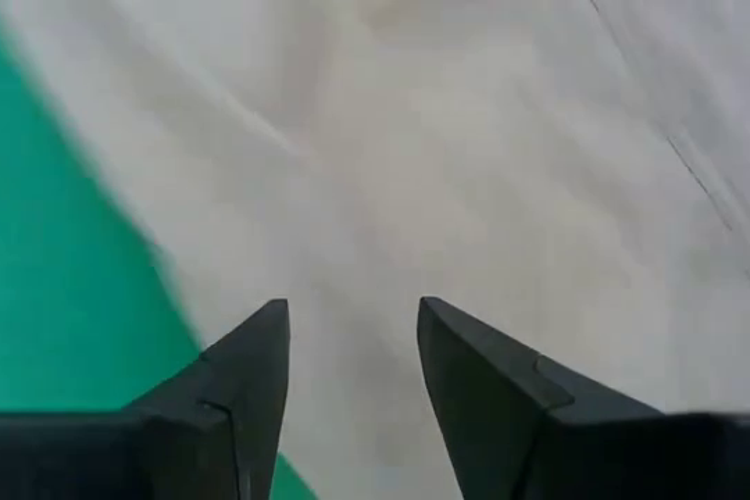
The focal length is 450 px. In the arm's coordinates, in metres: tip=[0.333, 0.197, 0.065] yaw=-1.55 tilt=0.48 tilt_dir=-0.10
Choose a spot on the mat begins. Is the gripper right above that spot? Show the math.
Mat begins: at (350, 327)
Where the gripper would land: (327, 317)
Gap right in the picture ≈ 0.009 m
Gap up in the picture ≈ -0.004 m
Picture right, in the arm's axes = (cos(yaw), sin(yaw)) = (cos(-1.55), sin(-1.55)) = (0.021, -1.000)
Picture up, in the arm's axes = (-sin(yaw), cos(yaw)) = (1.000, 0.021)
Move = gap right × picture right + gap up × picture up = 0.009 × (0.021, -1.000) + (-0.004) × (1.000, 0.021) = (-0.004, -0.009) m
New position = tip + move = (0.333, 0.197) + (-0.004, -0.009) = (0.329, 0.188) m
Distance to move = √((-0.004)² + (-0.009)²) = 0.010 m
Lined up (within 0.02 m)? 0.010 < 0.02, so yes
